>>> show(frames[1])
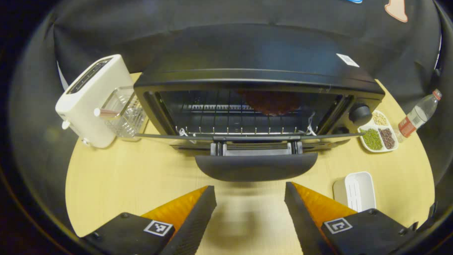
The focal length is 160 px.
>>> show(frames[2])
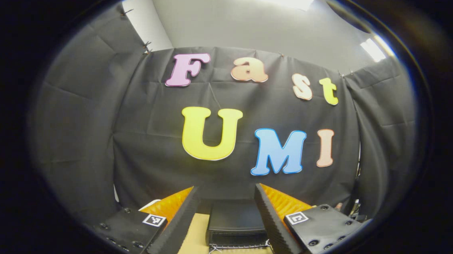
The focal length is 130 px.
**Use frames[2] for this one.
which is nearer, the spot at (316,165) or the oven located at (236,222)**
the oven located at (236,222)

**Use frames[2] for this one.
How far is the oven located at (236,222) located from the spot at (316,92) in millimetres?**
~1128 millimeters

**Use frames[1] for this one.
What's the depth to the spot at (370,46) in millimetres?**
~374 millimeters

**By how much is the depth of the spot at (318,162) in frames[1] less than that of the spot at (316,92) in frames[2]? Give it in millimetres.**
559 millimeters

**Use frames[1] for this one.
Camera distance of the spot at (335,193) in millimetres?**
~212 millimeters

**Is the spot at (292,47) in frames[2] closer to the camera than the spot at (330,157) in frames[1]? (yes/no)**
no

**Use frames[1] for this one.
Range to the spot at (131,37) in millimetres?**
~429 millimeters

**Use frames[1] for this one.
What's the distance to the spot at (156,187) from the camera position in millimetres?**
~259 millimeters

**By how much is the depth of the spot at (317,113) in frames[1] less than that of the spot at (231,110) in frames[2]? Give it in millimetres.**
530 millimeters

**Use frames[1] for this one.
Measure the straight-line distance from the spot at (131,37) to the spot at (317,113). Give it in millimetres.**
~660 millimeters

